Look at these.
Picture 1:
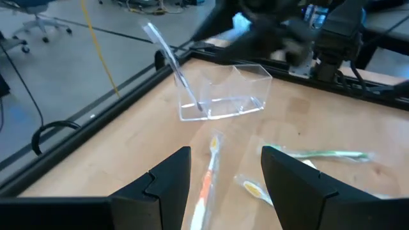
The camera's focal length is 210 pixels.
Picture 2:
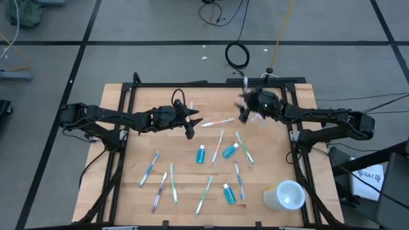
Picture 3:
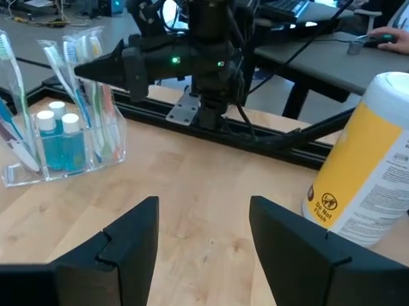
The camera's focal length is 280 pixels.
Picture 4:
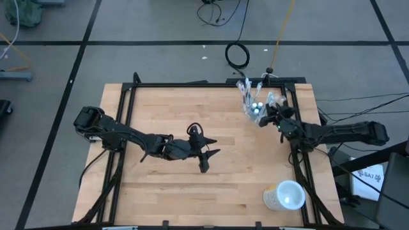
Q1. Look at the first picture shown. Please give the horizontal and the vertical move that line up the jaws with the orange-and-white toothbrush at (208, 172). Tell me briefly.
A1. I'd say 0.8 cm left and 13.5 cm down.

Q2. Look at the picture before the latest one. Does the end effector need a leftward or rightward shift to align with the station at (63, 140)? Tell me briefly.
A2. The answer is left.

